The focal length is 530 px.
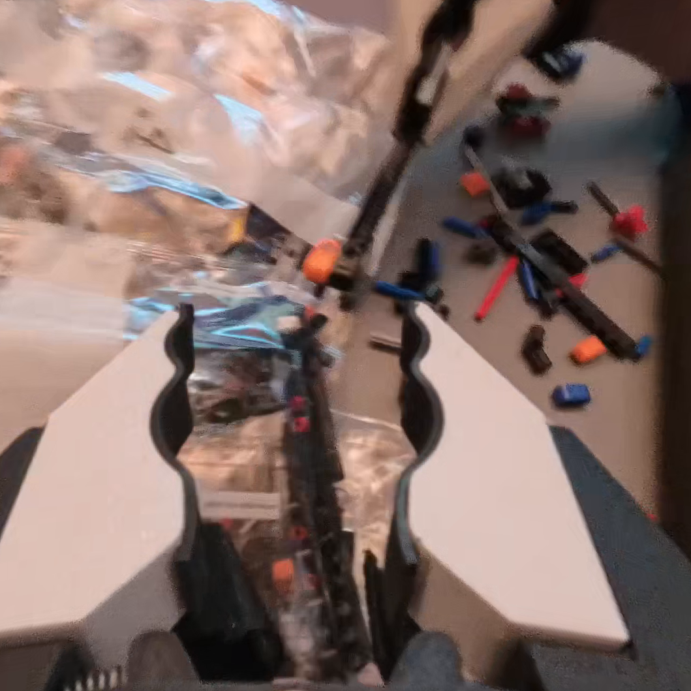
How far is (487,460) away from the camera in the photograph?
0.09 meters

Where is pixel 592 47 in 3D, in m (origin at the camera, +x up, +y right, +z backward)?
(0.214, 0.175, -0.408)

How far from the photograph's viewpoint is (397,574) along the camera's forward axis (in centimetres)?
7.4

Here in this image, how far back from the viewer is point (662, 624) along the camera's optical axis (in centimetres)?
6.4

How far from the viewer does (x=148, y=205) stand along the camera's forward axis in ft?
0.75

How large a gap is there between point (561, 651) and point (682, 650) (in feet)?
0.04

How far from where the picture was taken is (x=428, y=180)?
0.32 meters

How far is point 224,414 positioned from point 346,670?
93 millimetres

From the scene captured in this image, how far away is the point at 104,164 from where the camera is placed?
23.8 centimetres

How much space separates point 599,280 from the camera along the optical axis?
0.979ft

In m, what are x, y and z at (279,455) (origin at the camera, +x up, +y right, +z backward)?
(-0.039, -0.025, -0.182)

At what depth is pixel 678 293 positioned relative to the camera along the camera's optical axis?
284 mm

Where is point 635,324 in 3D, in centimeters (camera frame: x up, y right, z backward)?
(0.9, 14.7, -28.6)

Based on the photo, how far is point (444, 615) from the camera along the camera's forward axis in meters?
0.07
